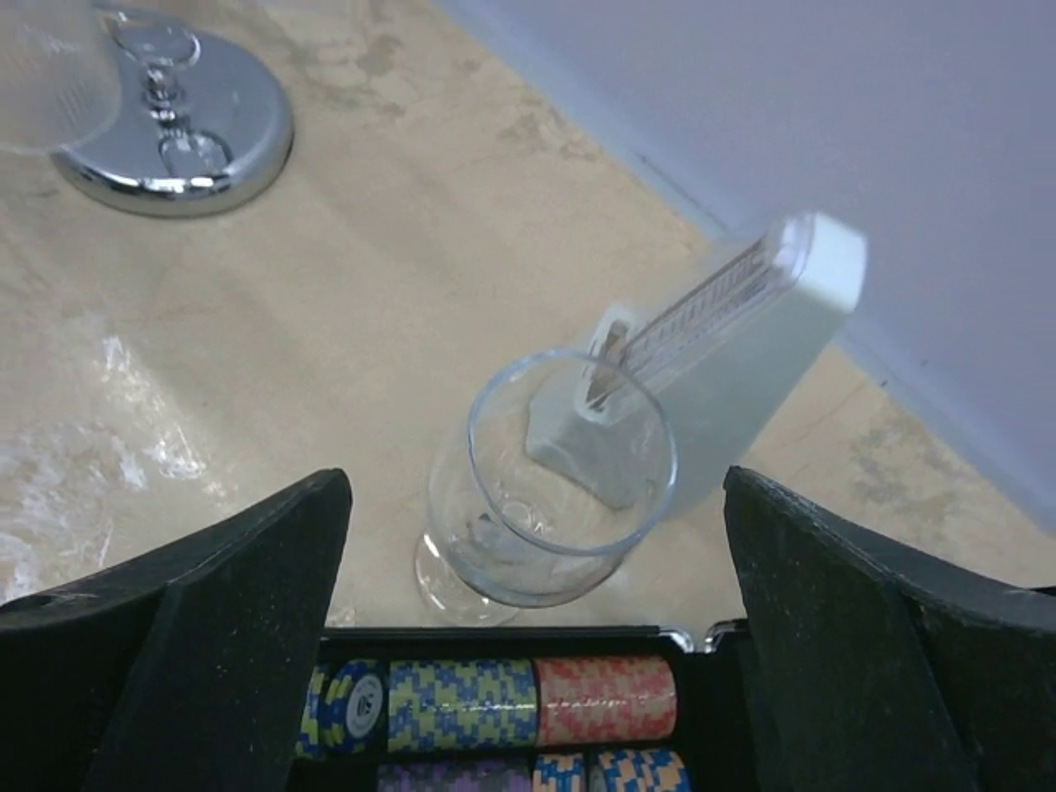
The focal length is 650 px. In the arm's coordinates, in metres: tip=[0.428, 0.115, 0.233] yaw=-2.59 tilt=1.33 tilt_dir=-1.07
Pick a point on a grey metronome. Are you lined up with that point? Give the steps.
Grey metronome: pixel (726, 339)
Where the gripper would land if lowered straight down: (444, 615)
Offset right in the picture ≈ 0.090 m
Offset up in the picture ≈ 0.088 m
Picture right, in the arm's axes = (cos(yaw), sin(yaw)) = (cos(-2.59), sin(-2.59)) = (-0.852, -0.524)
Picture up, in the arm's axes = (-sin(yaw), cos(yaw)) = (0.524, -0.852)
Move = offset right * picture right + offset up * picture up = 0.090 * (-0.852, -0.524) + 0.088 * (0.524, -0.852) = (-0.031, -0.122) m
Target = tip + move = (0.428, 0.115) + (-0.031, -0.122) = (0.397, -0.007) m
Length of the move = sqrt((-0.031)^2 + (-0.122)^2) = 0.126 m
Lined up (within 0.02 m)? 0.126 >= 0.02, so no
